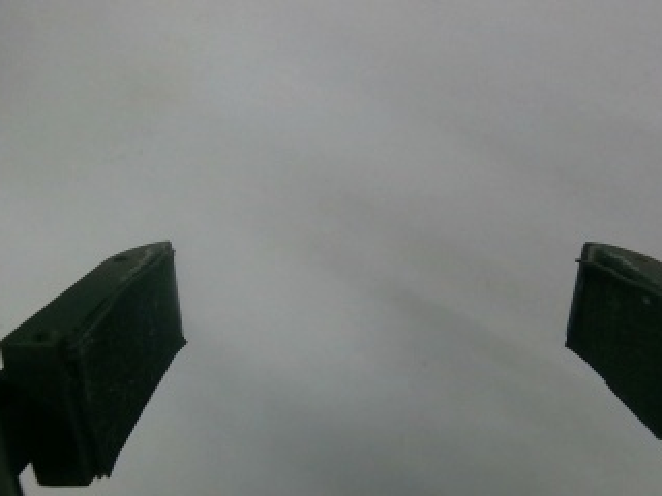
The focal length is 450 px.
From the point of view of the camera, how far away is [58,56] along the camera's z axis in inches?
7.66

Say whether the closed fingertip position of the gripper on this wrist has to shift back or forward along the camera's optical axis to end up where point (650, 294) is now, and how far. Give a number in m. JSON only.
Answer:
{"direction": "back", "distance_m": 0.042}

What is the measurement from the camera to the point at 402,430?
5.74 inches

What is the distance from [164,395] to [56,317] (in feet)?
0.34

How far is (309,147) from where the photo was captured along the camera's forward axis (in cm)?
17.0

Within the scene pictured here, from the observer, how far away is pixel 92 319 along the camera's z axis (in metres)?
0.07

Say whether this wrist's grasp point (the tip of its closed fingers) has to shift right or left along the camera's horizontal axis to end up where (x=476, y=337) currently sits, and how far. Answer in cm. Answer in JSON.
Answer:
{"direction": "right", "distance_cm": 3.6}

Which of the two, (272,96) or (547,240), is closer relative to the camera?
(547,240)

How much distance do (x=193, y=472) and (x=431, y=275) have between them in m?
0.10

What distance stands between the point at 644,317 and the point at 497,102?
115 millimetres

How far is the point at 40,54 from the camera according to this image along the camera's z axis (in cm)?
19.6

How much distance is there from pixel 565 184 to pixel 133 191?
16.0 cm

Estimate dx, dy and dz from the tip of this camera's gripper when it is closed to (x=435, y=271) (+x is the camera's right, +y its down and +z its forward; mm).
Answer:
(23, 2, 43)

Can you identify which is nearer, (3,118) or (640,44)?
(640,44)

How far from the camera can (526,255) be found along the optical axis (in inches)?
5.98

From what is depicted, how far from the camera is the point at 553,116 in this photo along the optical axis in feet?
0.53

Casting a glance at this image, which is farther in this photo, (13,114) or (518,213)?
(13,114)

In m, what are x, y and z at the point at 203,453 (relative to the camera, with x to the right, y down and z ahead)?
(-0.042, 0.069, 0.152)

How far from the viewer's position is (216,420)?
154 mm

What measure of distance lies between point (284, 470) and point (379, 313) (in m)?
0.06

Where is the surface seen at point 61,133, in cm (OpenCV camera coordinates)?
(-10.9, -4.7, 18.6)

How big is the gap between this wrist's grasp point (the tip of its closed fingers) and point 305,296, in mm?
53

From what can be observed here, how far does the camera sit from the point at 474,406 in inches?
5.68

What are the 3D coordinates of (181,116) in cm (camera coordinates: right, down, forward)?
(-5.9, -5.2, 18.1)

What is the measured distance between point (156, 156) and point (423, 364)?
0.13 metres
